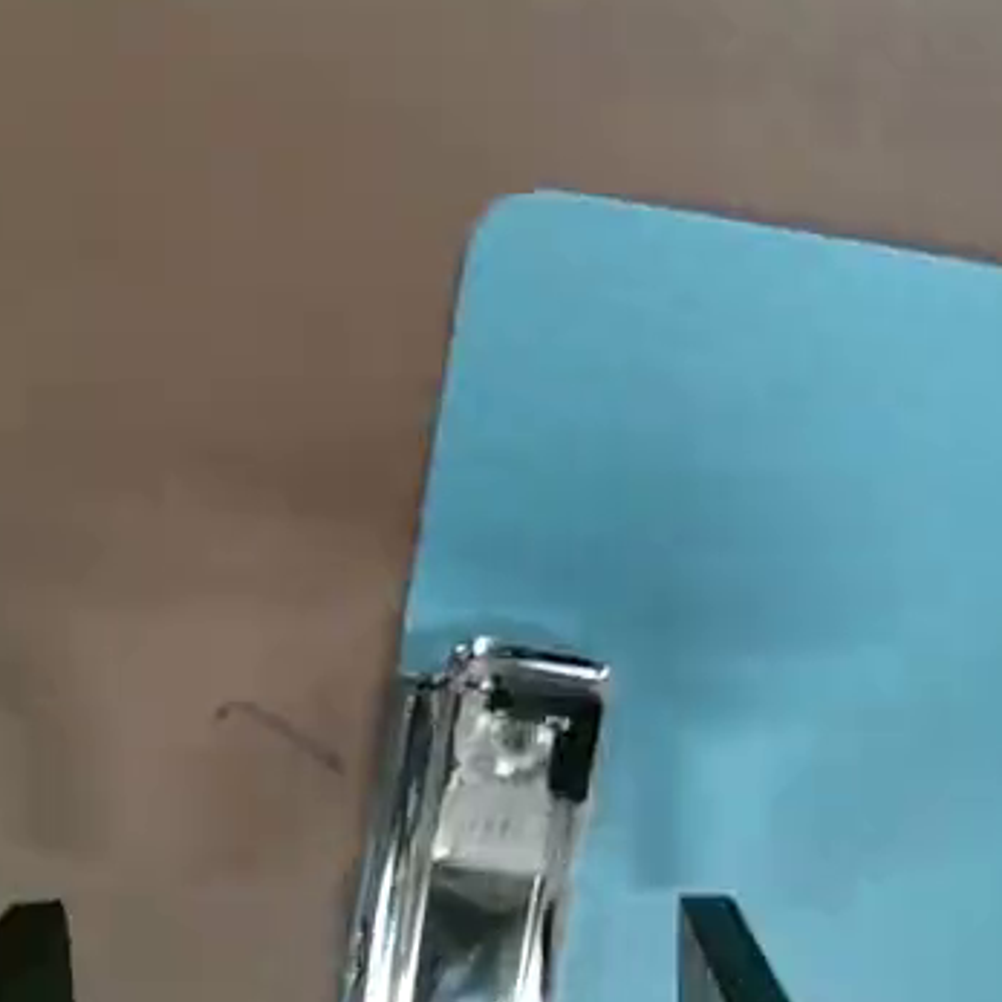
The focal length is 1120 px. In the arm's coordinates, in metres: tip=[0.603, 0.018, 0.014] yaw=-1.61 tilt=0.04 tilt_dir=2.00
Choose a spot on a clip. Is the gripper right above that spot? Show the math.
Clip: pixel (486, 911)
Where the gripper would land: (387, 896)
Error right in the image ≈ 0.014 m
Error up in the image ≈ -0.001 m
Image right, in the arm's axes = (cos(yaw), sin(yaw)) = (cos(-1.61), sin(-1.61)) = (-0.039, -0.999)
Image up, in the arm's axes = (-sin(yaw), cos(yaw)) = (0.999, -0.039)
Move = error right × image right + error up × image up = 0.014 × (-0.039, -0.999) + (-0.001) × (0.999, -0.039) = (-0.002, -0.014) m
Target = tip + move = (0.603, 0.018) + (-0.002, -0.014) = (0.601, 0.004) m
Length of the move = √((-0.002)² + (-0.014)²) = 0.014 m
Lined up (within 0.02 m)? 0.014 < 0.02, so yes
